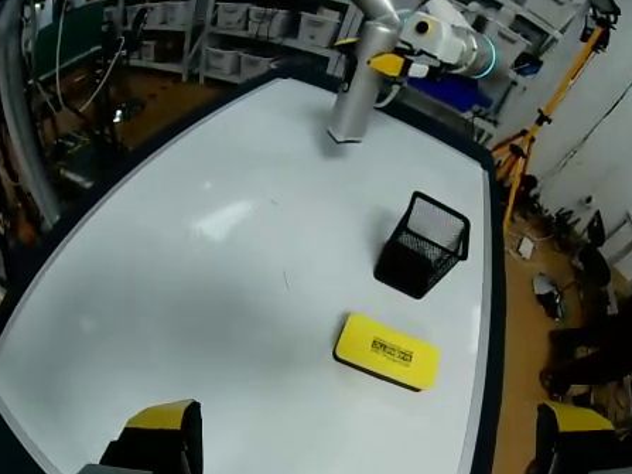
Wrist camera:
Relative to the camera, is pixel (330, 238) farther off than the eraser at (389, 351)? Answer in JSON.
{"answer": true}
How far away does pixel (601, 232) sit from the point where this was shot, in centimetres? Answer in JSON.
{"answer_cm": 101.2}
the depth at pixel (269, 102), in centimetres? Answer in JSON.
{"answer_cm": 60.8}
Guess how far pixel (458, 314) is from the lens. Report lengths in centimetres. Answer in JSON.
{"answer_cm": 35.4}
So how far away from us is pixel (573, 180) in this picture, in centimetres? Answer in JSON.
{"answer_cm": 189.0}
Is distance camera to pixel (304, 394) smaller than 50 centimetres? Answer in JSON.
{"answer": true}
